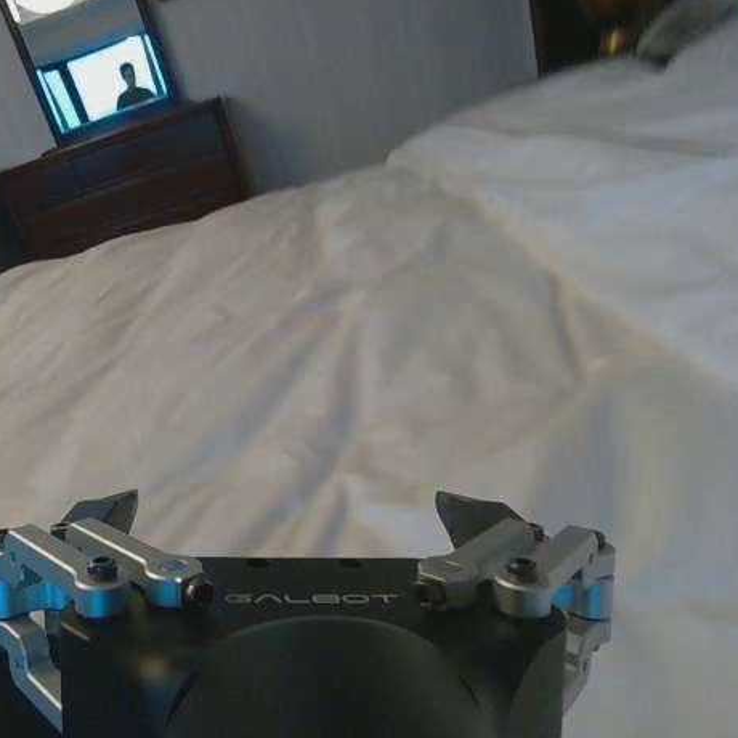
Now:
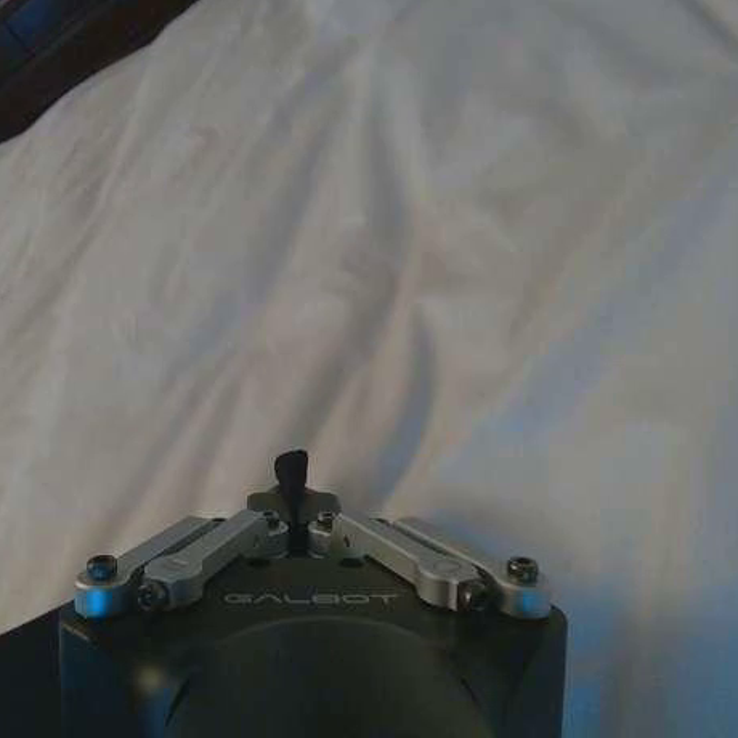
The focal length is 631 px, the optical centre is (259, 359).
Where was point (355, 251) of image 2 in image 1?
[314, 431]
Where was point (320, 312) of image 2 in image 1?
[279, 466]
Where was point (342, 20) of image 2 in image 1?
[347, 264]
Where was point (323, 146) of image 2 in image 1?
[310, 352]
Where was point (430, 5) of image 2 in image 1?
[409, 277]
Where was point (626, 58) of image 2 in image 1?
[515, 356]
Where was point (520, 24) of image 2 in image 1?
[461, 312]
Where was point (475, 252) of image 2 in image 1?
[391, 453]
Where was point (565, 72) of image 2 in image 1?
[478, 353]
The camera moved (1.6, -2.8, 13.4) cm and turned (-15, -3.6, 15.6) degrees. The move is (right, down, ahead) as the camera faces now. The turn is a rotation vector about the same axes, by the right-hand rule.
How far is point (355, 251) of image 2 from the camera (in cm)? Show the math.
Same point in image 1: (314, 431)
Lens distortion: small
Corrected for the turn = (314, 431) rotated by (15, 3.6, -15.6) degrees = (350, 243)
Parallax in y = 243 - 251 = -8 px, too small to triangulate
Estimated depth ~ 35.1 cm
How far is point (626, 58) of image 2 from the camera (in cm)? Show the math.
Same point in image 1: (515, 356)
Lens distortion: small
Corrected for the turn = (515, 356) rotated by (15, 3.6, -15.6) degrees = (542, 104)
Parallax in x = 542 - 626 = -84 px
Pixels from centre = 542 - 259 = 283 px
Depth = (focal length * move right - pixels from centre * move ahead) / parallax = (631 * 1.6 - 283 * 13.4) / (-84) = (1009.6 - 3792.2) / (-84) = -2782.6 / (-84) = 33.1 cm
